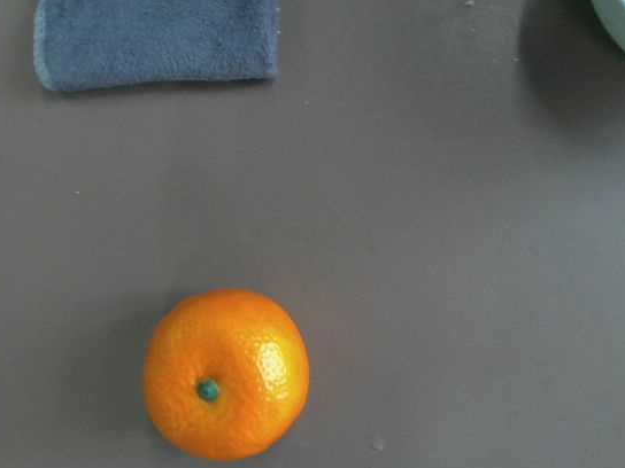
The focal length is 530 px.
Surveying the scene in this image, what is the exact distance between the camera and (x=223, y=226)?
270 millimetres

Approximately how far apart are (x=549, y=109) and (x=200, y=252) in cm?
18.5

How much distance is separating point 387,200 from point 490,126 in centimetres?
6.0

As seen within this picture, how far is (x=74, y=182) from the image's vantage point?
27.9 centimetres

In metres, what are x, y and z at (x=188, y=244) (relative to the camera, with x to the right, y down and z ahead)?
(-0.063, 0.006, 0.271)

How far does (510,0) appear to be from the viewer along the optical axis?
26.1 centimetres

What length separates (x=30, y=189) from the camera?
0.924 feet

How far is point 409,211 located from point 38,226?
19.5 centimetres

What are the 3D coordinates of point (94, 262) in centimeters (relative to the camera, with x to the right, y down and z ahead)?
(-11.4, 1.5, 27.6)

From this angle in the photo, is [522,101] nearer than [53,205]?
Yes

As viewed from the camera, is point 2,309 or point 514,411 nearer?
point 514,411

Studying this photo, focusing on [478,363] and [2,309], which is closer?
[478,363]

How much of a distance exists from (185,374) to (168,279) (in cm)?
7.1

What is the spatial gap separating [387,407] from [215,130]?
163 millimetres

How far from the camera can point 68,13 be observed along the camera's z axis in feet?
0.90

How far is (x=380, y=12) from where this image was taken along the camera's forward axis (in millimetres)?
267

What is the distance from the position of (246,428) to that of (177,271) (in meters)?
0.09

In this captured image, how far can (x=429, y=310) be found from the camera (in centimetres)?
25.8

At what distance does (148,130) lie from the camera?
0.28 metres

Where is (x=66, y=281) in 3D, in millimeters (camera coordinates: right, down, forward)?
(-130, 25, 277)

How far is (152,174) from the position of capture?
0.903ft
